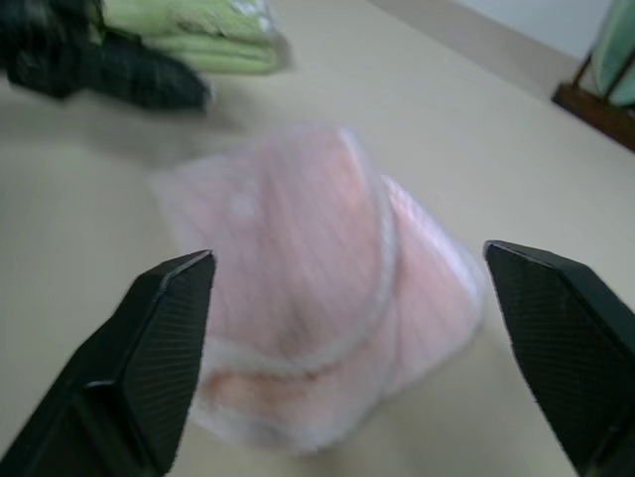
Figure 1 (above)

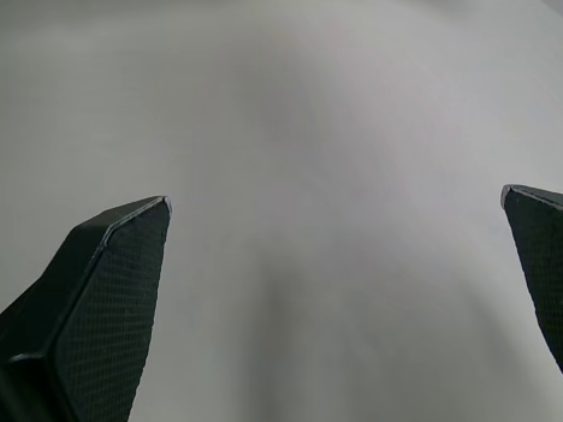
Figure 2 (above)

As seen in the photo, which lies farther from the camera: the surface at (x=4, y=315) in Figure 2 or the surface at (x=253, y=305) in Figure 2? I'd go with the surface at (x=253, y=305) in Figure 2.
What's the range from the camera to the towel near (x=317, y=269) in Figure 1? Around 205mm.
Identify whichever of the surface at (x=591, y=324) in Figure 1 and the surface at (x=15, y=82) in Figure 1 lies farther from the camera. The surface at (x=15, y=82) in Figure 1 is further.
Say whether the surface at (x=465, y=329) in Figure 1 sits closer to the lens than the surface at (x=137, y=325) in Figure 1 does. No.
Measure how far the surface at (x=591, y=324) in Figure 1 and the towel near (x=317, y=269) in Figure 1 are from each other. 147mm
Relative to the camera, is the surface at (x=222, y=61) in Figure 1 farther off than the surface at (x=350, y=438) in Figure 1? Yes.
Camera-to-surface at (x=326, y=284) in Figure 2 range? About 193mm.
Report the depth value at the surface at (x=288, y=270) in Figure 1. About 202mm.
